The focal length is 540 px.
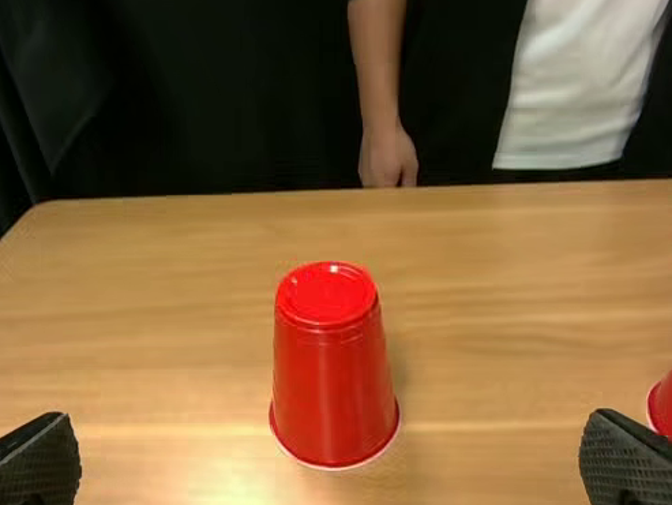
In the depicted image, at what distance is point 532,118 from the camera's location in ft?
2.175

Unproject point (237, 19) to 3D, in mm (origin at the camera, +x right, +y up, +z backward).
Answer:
(-117, 276, -630)

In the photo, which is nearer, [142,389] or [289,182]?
[142,389]

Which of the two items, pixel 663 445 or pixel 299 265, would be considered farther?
pixel 299 265

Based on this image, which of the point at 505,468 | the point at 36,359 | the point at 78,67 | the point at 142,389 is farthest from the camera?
the point at 78,67

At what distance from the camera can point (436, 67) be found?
0.636 meters

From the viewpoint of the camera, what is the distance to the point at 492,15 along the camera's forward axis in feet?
1.948

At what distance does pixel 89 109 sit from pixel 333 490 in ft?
1.805

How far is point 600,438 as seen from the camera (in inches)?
3.02

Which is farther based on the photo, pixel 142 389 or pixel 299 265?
pixel 299 265

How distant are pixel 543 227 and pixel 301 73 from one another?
0.342 meters

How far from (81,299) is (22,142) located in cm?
30.4

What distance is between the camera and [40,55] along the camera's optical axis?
2.053 feet

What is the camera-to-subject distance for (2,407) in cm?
39.9

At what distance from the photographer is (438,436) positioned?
0.366m

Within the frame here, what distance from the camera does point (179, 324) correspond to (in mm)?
470

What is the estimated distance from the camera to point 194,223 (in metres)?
0.608

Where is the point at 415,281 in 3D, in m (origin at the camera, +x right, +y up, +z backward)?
(0.074, -0.028, -0.507)

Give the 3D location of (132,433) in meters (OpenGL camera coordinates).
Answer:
(-0.146, -0.130, -0.376)

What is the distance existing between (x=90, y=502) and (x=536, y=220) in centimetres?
49.2

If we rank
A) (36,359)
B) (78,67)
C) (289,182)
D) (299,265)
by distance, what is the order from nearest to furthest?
(36,359) → (299,265) → (78,67) → (289,182)

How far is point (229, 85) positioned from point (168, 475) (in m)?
0.480

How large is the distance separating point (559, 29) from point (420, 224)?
0.270 m
